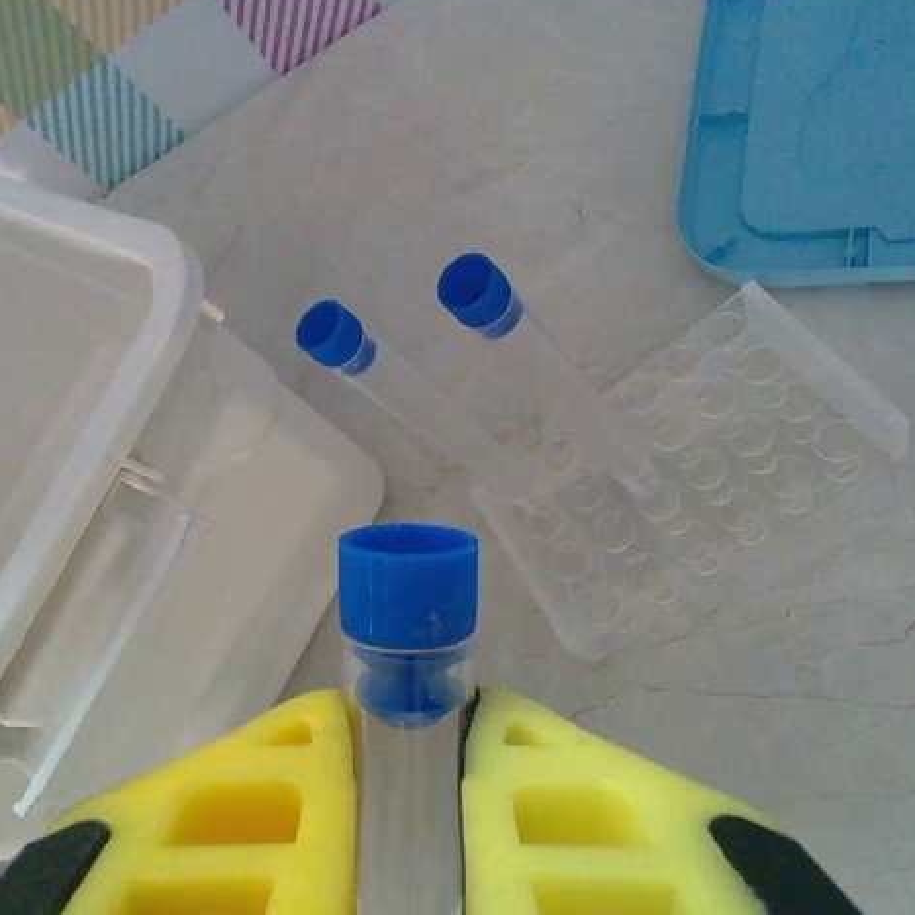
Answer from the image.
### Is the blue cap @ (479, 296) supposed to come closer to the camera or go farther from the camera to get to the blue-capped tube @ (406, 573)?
Closer

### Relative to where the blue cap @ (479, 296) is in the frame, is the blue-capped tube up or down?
Down

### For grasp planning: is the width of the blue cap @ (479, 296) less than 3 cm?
Yes

